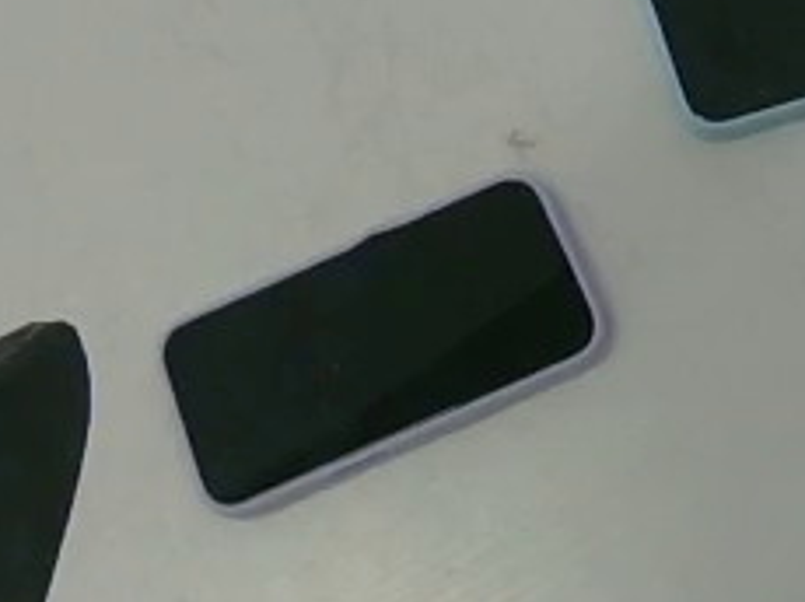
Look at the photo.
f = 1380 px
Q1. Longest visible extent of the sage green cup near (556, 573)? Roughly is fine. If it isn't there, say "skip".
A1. skip

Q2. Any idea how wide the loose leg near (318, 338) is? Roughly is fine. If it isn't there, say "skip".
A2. skip

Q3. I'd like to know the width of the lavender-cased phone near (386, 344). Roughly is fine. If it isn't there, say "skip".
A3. I'd put it at 0.07 metres.

